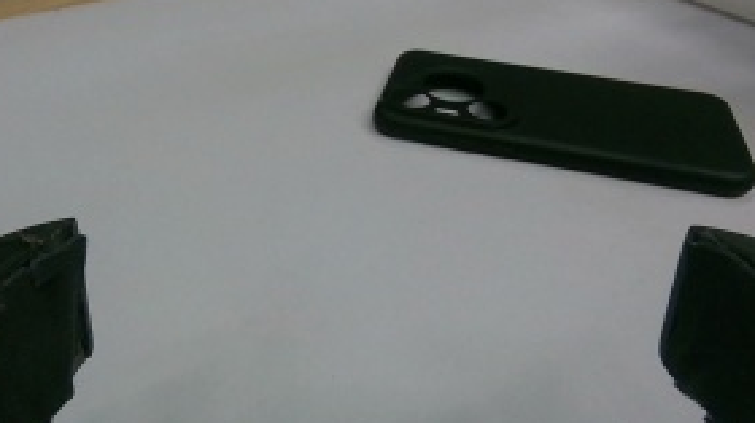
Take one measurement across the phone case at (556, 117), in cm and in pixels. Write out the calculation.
Actual span ≈ 16.2 cm
Opposite edges: (383, 87), (747, 150)
Apparent span = √((747 - 383)² + (150 - 87)²) = 369 px
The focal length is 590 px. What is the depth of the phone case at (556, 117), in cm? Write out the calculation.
Depth = focal length · actual span / apparent span = 590 · 16.2 / 369 = 25.9 cm
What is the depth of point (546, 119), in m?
0.268
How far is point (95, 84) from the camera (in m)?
0.307
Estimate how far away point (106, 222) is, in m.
0.227
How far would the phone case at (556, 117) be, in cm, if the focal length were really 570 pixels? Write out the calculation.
Depth = focal length · actual span / apparent span = 570 · 16.2 / 369 = 25.0 cm
